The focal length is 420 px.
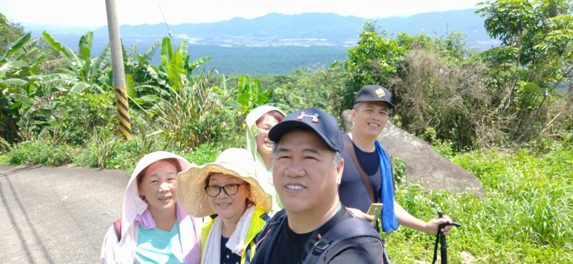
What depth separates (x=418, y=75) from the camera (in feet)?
29.2

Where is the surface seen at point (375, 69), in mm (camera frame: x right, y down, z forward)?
(1937, -1367, 9180)

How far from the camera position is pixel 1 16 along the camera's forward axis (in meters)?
28.3

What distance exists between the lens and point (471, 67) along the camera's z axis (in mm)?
8820

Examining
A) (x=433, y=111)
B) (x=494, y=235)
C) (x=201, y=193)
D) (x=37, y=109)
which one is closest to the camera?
(x=201, y=193)

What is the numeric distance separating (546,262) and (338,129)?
3506 millimetres

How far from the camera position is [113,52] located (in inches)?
330

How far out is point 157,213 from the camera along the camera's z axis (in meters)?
2.56

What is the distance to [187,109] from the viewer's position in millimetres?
7832

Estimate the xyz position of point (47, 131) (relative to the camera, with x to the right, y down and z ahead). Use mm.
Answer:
(-6063, -7, 10742)

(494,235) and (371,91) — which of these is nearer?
(371,91)

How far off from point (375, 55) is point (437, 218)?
24.0 feet

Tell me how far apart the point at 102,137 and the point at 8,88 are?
583 cm

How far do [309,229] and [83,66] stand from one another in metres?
13.4

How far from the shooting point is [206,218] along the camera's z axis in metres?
2.73

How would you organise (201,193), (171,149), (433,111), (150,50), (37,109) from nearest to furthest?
(201,193) → (171,149) → (433,111) → (37,109) → (150,50)

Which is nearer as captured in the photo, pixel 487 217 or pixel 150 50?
pixel 487 217

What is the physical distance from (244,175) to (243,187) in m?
0.11

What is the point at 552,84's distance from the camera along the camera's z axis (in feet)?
28.3

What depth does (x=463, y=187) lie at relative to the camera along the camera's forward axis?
5.86 m

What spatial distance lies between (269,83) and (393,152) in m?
28.6

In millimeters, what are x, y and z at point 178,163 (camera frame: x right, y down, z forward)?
(-668, 196, 2623)

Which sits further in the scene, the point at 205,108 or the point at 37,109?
the point at 37,109
